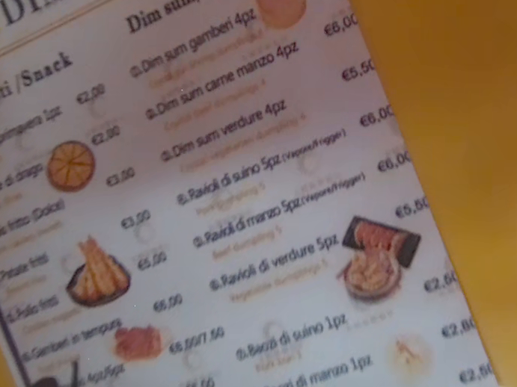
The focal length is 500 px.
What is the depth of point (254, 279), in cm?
14.5
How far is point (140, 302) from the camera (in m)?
0.152
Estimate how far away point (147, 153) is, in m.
0.148
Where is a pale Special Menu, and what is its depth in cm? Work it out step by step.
Position in the image: (142, 94)
Endpoints: (6, 353), (420, 189)
Span in pixels = √((420 - 6)² + (353 - 189)²) = 445 px
Physical span ≈ 13.9 cm
Distance = focal length × physical span / span in pixels = 500 × 13.9 / 445 = 15.6 cm
